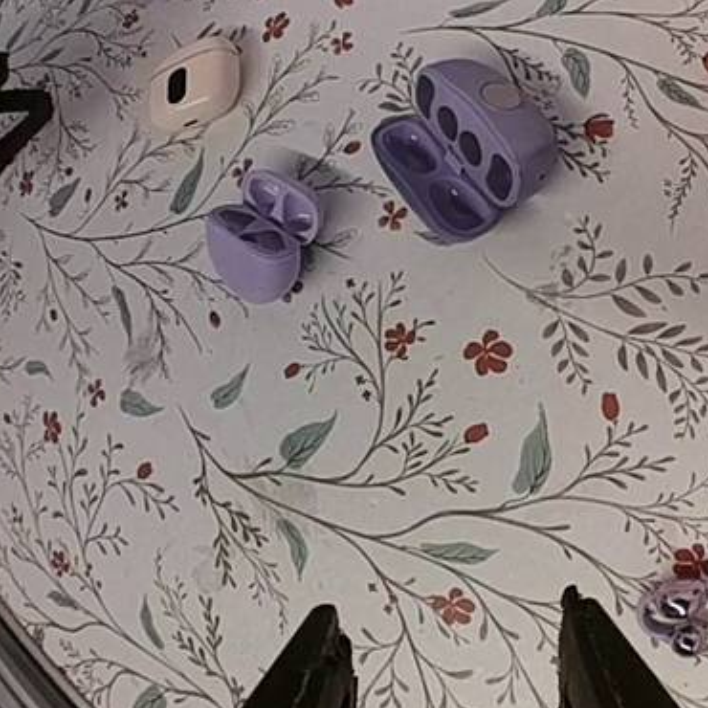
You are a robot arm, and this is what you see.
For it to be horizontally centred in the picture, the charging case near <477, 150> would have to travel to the left.
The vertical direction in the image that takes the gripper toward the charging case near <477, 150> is up.
